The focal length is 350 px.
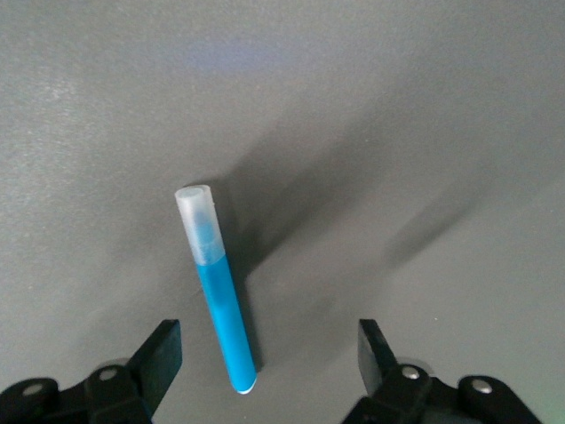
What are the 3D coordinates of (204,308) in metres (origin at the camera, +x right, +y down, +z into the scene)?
(-0.043, 0.053, 0.188)

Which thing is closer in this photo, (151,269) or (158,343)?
(158,343)

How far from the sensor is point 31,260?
16.4 cm

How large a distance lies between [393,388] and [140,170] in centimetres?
12.9

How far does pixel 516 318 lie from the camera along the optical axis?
222mm

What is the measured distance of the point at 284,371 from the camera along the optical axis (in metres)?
0.217

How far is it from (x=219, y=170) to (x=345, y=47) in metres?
0.074

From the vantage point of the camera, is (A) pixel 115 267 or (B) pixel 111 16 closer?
(B) pixel 111 16

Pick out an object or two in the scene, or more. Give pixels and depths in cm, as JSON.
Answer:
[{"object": "blue marker", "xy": [217, 292], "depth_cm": 16.8}]

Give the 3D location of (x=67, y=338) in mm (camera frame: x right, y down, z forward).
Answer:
(-117, 69, 185)

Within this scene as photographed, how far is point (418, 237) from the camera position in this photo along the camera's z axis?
0.185m

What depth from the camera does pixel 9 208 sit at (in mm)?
151

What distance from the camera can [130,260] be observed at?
169mm

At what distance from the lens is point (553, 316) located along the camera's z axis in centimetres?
22.6

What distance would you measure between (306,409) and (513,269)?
0.531 ft

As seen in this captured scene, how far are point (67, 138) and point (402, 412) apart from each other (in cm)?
15.5

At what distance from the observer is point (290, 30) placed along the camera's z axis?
0.441 ft

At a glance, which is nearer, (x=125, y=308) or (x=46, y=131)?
(x=46, y=131)
